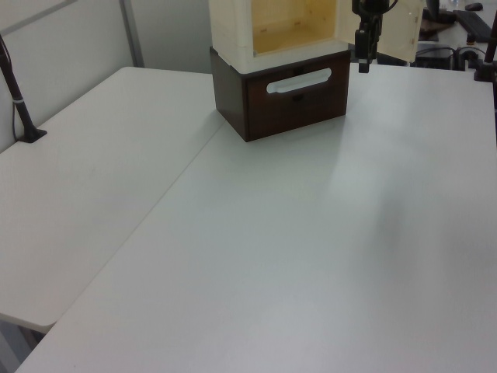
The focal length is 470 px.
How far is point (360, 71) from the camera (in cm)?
102.2
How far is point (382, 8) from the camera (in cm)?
94.2
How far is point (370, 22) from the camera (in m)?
0.959
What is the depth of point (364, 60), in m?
1.002
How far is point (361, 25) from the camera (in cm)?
96.5
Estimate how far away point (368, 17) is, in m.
0.951
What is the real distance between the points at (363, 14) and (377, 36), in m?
0.100
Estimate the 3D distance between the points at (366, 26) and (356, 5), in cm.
4.6
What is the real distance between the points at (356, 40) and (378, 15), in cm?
6.3
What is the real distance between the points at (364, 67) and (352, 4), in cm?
13.2
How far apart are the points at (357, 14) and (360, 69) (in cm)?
11.5
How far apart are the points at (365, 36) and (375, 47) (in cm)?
12.4
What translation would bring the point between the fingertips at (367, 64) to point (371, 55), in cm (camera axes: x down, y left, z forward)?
-2.6, -1.3, 1.8
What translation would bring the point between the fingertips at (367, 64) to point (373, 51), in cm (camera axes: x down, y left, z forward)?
-3.2, -1.7, 1.0
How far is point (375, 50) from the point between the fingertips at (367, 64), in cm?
3.9
